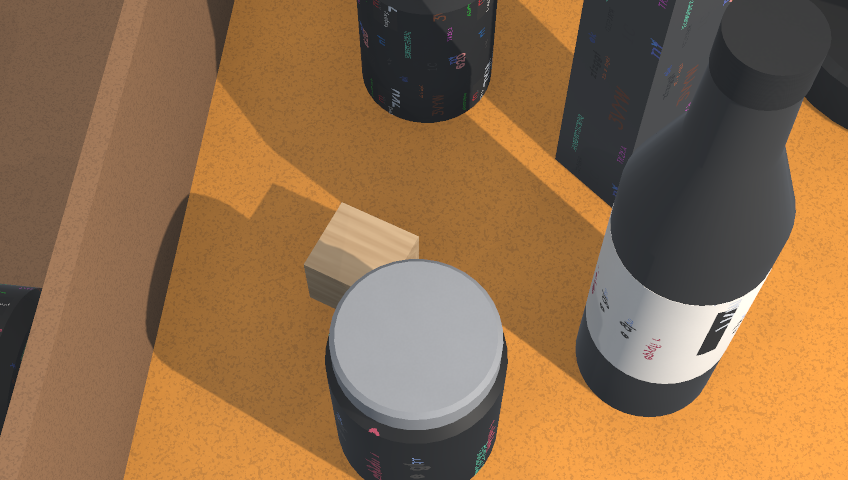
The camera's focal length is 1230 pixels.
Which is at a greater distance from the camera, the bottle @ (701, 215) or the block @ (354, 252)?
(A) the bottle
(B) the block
B
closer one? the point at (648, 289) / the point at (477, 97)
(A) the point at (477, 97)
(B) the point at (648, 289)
B
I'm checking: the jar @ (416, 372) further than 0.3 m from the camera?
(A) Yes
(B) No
A
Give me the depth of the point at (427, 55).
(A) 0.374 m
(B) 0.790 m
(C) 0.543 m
C
